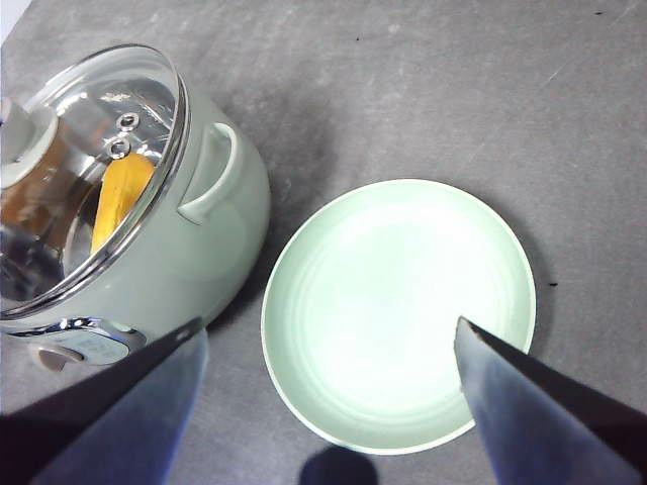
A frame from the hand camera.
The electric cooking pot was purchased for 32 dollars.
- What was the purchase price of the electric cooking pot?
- The electric cooking pot cost 32 dollars.
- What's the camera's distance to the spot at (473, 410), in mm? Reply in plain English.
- Along the camera's viewing axis, the spot at (473, 410) is 118 millimeters out.
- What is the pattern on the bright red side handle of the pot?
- The handle is plain pale green, not red.
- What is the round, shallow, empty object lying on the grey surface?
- It is a plate.
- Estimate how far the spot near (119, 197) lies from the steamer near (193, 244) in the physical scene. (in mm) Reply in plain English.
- A straight line from the steamer near (193, 244) to the spot near (119, 197) would be 114 millimeters long.
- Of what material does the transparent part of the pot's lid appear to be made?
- Clear glass.
